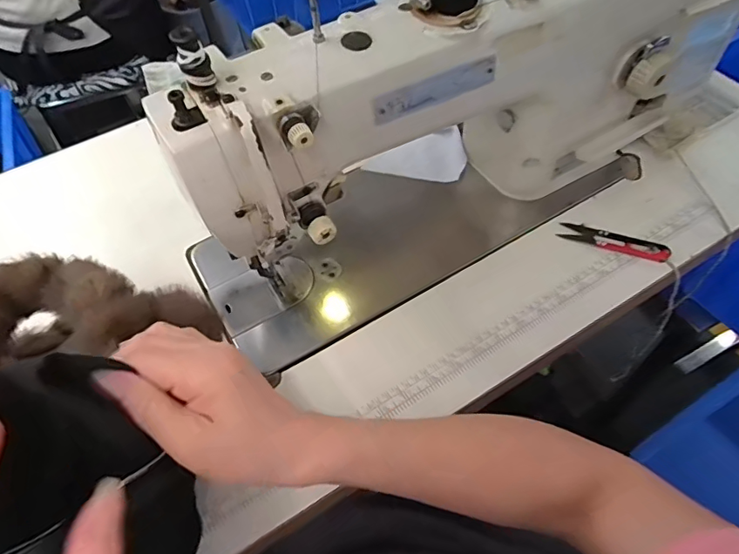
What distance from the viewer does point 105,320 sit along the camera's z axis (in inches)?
13.12

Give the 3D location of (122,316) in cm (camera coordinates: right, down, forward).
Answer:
(-16.4, 2.6, 34.1)

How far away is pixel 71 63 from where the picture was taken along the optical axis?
3.734 feet

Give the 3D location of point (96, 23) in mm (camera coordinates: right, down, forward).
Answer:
(-592, -549, 1113)

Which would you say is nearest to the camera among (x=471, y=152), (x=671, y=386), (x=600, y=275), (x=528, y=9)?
(x=528, y=9)

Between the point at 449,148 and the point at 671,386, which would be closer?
the point at 449,148

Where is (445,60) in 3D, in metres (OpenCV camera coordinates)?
(0.054, -0.155, 0.367)

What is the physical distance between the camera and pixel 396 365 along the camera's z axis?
45.7 centimetres

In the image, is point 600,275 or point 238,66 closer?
point 238,66

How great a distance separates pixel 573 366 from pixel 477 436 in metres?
0.736

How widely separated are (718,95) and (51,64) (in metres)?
1.228

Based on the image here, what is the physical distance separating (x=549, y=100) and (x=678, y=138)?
0.202m

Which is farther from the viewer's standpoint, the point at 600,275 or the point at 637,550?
the point at 600,275

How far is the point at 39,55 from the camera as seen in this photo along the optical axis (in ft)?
3.527

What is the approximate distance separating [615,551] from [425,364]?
0.654 feet

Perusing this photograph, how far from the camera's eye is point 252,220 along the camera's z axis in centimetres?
38.1

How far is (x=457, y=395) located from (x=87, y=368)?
0.280m

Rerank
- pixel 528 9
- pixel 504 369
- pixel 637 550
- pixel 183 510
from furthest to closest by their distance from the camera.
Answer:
pixel 504 369
pixel 528 9
pixel 183 510
pixel 637 550

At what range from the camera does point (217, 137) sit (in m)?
0.324

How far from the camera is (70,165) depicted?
0.690 meters

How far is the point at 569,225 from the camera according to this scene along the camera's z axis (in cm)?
53.1

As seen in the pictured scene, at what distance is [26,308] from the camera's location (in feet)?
1.275

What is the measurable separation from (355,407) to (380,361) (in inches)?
1.82
